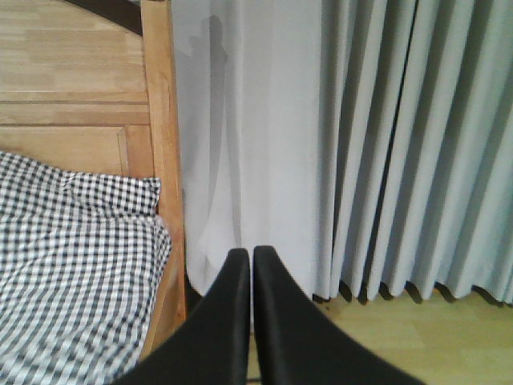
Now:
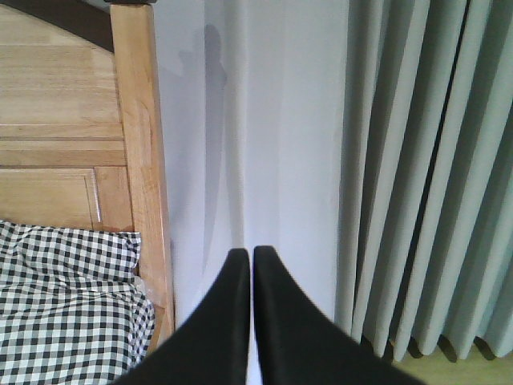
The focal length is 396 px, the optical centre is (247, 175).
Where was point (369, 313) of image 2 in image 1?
[346, 260]
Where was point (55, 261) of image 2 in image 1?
[95, 198]
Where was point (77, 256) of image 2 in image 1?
[111, 194]
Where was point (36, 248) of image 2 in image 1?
[80, 187]
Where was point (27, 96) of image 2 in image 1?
[75, 69]
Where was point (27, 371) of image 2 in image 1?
[83, 263]
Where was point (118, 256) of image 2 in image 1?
[142, 196]
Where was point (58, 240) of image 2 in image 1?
[97, 182]
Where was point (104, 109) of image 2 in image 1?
[133, 79]
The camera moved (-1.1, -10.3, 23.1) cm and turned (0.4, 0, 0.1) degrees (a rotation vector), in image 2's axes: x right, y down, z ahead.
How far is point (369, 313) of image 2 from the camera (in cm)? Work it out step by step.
Match in image 1: (346, 260)
Lens distortion: small
Without the rotation = (346, 260) rotated by (-0.4, 0, -0.1) degrees = (346, 263)
Disparity in y = 263 - 313 = -50 px
Pixels from centre = 263 - 175 = 88 px
Depth = (focal length × move down - pixels from centre × move ahead) / disparity = (396 × (-10.3) - 88 × 23.1) / (-50) = (-4078.8 - 2032.8) / (-50) = -6111.6 / (-50) = 122.2 cm
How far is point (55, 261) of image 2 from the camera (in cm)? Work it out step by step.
Match in image 1: (95, 198)
Lens distortion: small
Without the rotation = (95, 198) rotated by (-0.4, 0, -0.1) degrees = (95, 201)
Disparity in y = 201 - 261 = -60 px
Pixels from centre = 201 - 175 = 26 px
Depth = (focal length × move down - pixels from centre × move ahead) / disparity = (396 × (-10.3) - 26 × 23.1) / (-60) = (-4078.8 - 600.6) / (-60) = -4679.4 / (-60) = 78.0 cm
